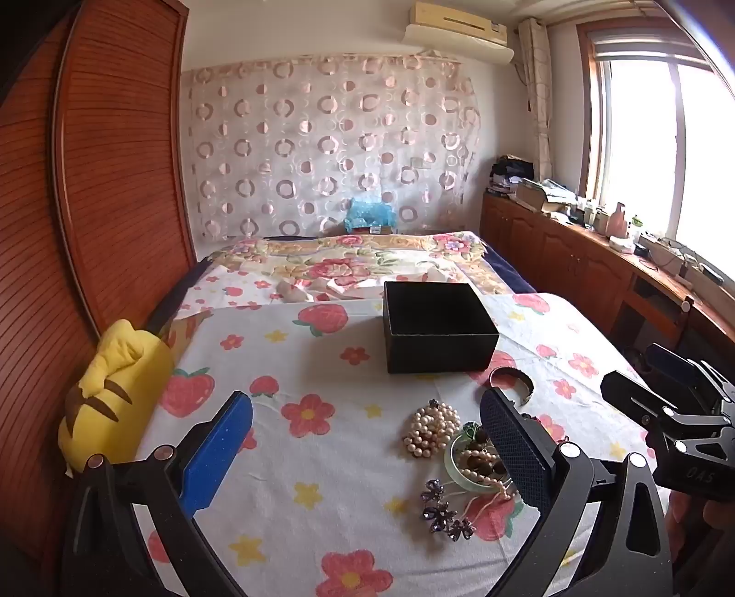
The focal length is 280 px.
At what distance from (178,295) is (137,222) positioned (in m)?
0.323

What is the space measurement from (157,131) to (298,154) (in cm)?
120.6

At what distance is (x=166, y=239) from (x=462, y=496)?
49.73 inches

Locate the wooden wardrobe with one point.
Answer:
(115,183)

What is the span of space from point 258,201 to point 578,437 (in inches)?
87.61

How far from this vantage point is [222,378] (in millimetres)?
307

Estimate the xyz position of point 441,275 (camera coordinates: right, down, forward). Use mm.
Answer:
(256, -127, 943)

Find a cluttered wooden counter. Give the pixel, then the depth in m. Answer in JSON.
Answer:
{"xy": [597, 243], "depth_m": 1.069}

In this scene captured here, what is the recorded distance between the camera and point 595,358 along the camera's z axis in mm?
329

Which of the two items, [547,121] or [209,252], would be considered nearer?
[547,121]

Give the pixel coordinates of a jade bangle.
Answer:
(451, 467)

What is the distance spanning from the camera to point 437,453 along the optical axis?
23.3 centimetres

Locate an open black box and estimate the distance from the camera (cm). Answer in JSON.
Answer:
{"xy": [438, 326], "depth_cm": 39.0}

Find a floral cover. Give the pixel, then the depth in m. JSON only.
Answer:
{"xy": [348, 261], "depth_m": 1.289}

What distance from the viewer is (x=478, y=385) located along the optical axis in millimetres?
306

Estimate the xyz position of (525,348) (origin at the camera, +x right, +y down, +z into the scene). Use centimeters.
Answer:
(22.9, 5.2, 36.0)

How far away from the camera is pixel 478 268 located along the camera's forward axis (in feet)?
4.088

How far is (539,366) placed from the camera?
0.327 m

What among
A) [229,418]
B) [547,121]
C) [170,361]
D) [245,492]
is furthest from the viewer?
[547,121]

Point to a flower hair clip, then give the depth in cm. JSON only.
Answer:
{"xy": [443, 510], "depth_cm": 17.8}

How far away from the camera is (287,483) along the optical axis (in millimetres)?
205

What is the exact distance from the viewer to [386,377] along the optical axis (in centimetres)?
32.1

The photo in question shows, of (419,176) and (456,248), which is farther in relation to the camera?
(419,176)
